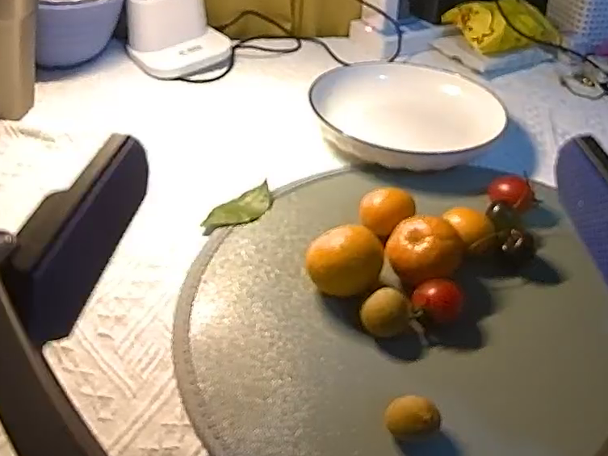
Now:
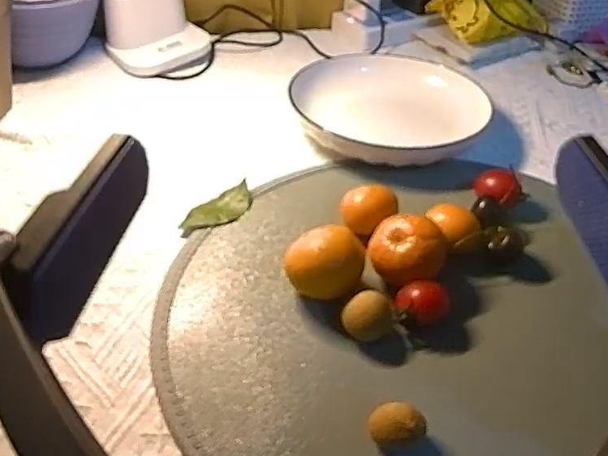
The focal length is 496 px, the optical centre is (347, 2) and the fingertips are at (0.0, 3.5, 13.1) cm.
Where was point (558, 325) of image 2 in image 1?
[566, 326]
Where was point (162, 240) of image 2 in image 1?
[184, 238]
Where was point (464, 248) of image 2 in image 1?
[479, 250]
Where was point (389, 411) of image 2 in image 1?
[405, 403]
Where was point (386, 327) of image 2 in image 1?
[402, 324]
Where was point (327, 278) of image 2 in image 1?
[346, 276]
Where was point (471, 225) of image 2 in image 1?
[485, 228]
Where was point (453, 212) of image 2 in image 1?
[468, 215]
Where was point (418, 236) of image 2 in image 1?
[435, 237]
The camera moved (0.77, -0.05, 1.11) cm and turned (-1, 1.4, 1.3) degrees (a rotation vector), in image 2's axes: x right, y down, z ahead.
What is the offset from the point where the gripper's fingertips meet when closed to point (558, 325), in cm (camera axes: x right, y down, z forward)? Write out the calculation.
Match in image 1: (566, 326)
Lens distortion: too large to triangulate
Estimated depth ≈ 22.0 cm
Right of the camera ≈ 12.1 cm
Down from the camera ≈ 18.5 cm
From the fingertips = (right, down, depth) − fingertips = (12.1, 18.5, 22.0) − (0.0, 3.5, 13.1) = (12.1, 15.0, 8.9) cm
Is that point where the fingertips would close? no
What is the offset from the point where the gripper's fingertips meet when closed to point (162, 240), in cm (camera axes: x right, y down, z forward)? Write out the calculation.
Match in image 1: (184, 238)
Lens distortion: too large to triangulate
Estimated depth ≈ 26.6 cm
Right of the camera ≈ -11.5 cm
Down from the camera ≈ 14.8 cm
From the fingertips = (right, down, depth) − fingertips = (-11.5, 14.8, 26.6) − (0.0, 3.5, 13.1) = (-11.5, 11.3, 13.5) cm
Is that point where the fingertips would close? no
